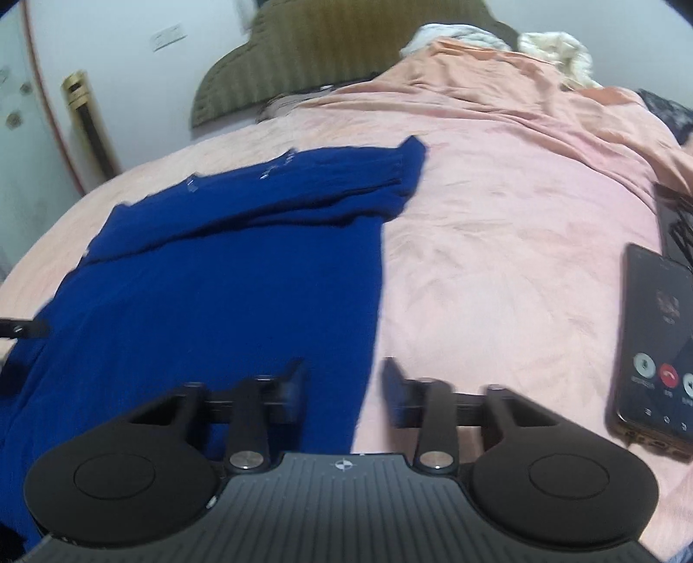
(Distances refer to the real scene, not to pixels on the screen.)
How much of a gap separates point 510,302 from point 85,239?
2.033 ft

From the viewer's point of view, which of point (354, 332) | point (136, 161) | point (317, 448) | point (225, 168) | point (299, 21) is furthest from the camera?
point (136, 161)

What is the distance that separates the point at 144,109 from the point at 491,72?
1.537m

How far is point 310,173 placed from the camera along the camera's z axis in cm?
34.5

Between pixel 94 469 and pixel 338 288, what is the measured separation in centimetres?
17.4

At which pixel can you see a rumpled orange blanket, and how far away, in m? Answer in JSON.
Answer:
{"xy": [497, 87], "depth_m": 0.521}

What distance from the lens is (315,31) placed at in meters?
1.190

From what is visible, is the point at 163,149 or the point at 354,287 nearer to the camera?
the point at 354,287

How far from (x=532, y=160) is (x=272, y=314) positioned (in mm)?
320

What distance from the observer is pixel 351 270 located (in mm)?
217

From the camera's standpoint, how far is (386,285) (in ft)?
0.664

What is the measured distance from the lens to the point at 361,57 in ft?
4.360

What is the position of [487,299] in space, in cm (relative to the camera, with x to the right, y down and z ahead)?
(8.5, 0.5, 17.7)

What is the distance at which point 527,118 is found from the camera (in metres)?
0.377

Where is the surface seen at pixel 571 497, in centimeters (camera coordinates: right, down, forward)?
(4.1, 3.8, 3.8)

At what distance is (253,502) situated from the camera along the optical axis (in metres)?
0.045

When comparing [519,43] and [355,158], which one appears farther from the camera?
[519,43]

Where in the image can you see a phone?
[653,346]

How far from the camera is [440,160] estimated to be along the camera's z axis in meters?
0.329
